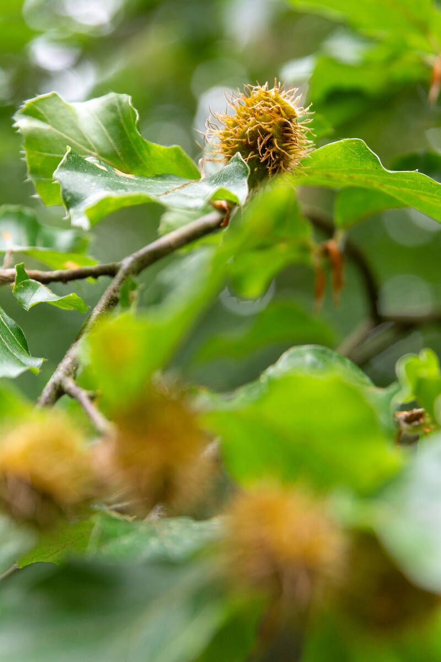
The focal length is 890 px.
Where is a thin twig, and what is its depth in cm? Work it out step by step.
Pixel: (115, 289)
Opposite edges: (38, 403), (213, 211)
Size in pixels = √((213 − 38)² + (403 − 211)²) = 260 px
True size ≈ 7.9 cm
Distance from the camera = focal length × true size ÷ size in pixels = 890 × 7.9 ÷ 260 = 27.0 cm
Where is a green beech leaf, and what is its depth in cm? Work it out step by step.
Pixel: (123, 539)
Opposite edges: (0, 559), (220, 533)
Size in pixels = √((220 − 0)² + (559 − 533)²) = 222 px
True size ≈ 5.3 cm
Distance from the camera = focal length × true size ÷ size in pixels = 890 × 5.3 ÷ 222 = 21.2 cm
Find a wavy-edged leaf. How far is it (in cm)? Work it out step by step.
Pixel: (305, 425)
Opposite edges: (208, 411), (390, 438)
Size in pixels = √((390 − 208)² + (438 − 411)²) = 184 px
True size ≈ 3.8 cm
Distance from the camera = focal length × true size ÷ size in pixels = 890 × 3.8 ÷ 184 = 18.4 cm
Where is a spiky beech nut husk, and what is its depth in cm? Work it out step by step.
Pixel: (159, 453)
Opposite edges: (159, 386), (159, 503)
Size in pixels = 503 − 386 = 117 px
True size ≈ 2.6 cm
Distance from the camera = focal length × true size ÷ size in pixels = 890 × 2.6 ÷ 117 = 19.8 cm
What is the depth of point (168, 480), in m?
0.194
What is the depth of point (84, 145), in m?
0.276
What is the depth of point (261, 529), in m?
0.184
